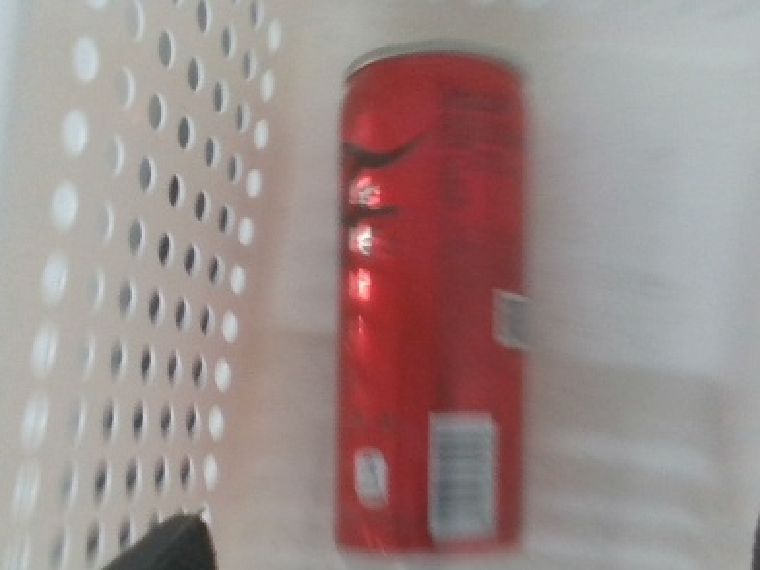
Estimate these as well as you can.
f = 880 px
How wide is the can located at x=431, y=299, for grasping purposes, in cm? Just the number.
4.7

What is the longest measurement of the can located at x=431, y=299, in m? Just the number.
0.133

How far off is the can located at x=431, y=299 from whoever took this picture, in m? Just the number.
0.235

